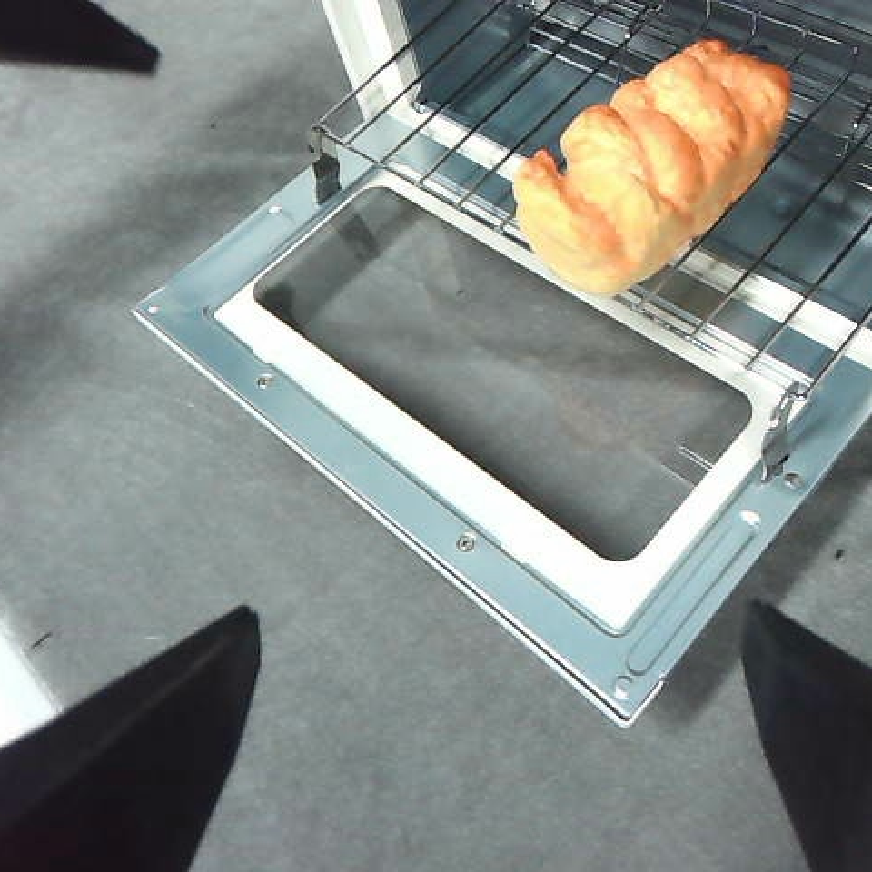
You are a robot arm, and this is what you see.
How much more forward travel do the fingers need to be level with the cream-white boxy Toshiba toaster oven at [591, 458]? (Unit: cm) 22.8 centimeters
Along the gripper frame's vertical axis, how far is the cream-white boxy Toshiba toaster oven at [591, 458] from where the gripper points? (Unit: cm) Down: 6.9 centimeters
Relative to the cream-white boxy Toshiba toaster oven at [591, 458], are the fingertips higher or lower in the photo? Lower
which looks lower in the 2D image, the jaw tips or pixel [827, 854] Pixel [827, 854]
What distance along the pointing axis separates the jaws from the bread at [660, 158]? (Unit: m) 0.181 meters
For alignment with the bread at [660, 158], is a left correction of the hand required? No
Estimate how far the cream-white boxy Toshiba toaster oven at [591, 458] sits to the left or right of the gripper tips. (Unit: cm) Right: 4.0 centimeters
